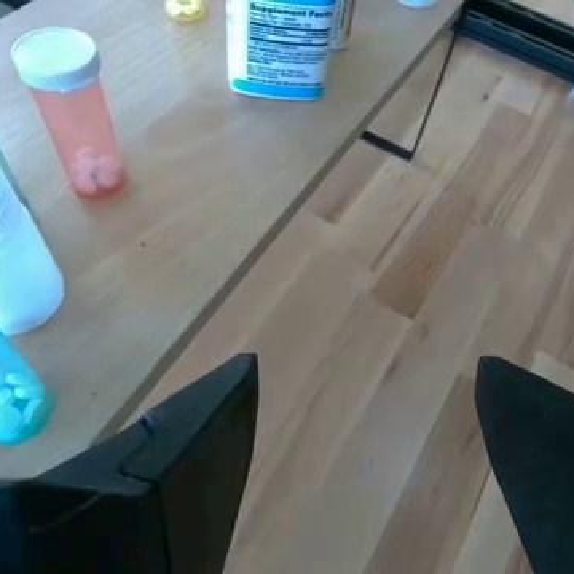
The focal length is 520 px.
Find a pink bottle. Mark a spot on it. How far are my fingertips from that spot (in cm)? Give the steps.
Where the fingertips would meet: pixel (378, 381), depth ≈ 11.0 cm
Pink bottle: pixel (56, 55), depth ≈ 16.9 cm
Ahead = object depth - fingertip depth = 16.9 - 11.0 = 5.9 cm
Right of the fingertips ≈ -10.1 cm
Down from the fingertips ≈ -9.7 cm
Total distance = √(ahead² + right² + down²) = √(5.9² + (-10.1)² + (-9.7)²) = 15.2 cm
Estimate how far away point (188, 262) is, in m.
0.203
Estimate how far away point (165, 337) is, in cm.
18.5
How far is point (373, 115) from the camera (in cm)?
27.4
